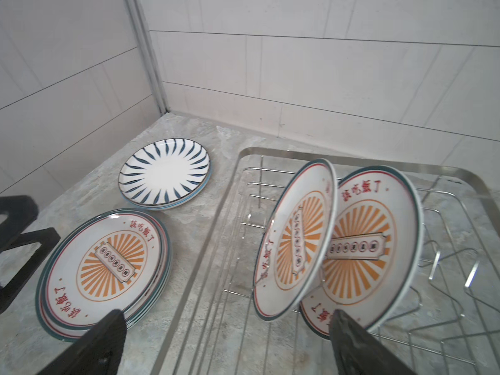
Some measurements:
Check whether the dish rack at pixel column 458, row 326 lies right of the TCP.
yes

Question for the scene: gripper goes 40 millimeters ahead in its facing direction — is the dish rack at pixel column 458, row 326 still beyond it?
yes

I'm the arm. In my wrist camera, how far is the dish rack at pixel column 458, row 326 above or below where I'm pointing? Reply in plain English.
In the tool frame, the up-or-down offset from the tool line to the dish rack at pixel column 458, row 326 is 158 millimeters down.

